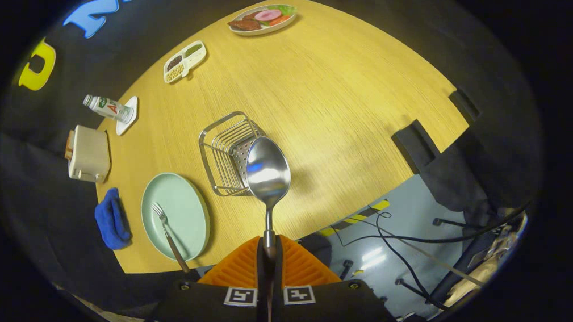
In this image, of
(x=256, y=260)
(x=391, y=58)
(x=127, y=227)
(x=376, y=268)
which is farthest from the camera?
(x=376, y=268)

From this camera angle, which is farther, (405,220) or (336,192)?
(405,220)

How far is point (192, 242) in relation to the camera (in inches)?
11.30

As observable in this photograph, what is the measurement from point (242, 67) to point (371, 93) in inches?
11.10

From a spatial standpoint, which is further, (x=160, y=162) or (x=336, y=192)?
(x=160, y=162)

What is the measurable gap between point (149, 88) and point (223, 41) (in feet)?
1.016

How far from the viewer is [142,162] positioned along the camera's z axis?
37.8 cm

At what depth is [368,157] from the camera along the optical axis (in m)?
0.270

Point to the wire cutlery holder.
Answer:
(229,153)

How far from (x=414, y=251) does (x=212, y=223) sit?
107.7cm

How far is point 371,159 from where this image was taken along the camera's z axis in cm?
26.8

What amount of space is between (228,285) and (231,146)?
26.9 centimetres

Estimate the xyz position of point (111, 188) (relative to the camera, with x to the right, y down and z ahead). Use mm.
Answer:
(-533, 94, 372)

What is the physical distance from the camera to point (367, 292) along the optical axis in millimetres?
56

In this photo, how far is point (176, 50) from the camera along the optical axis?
471mm

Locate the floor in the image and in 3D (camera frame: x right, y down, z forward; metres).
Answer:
(375, 250), at (0.491, 0.540, 0.805)

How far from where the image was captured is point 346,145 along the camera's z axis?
28.1 centimetres

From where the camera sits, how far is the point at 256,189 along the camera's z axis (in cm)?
14.3

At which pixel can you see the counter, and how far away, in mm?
(334, 96), 305 mm

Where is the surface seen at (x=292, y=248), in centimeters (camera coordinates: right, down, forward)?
(0.5, 7.0, 11.7)
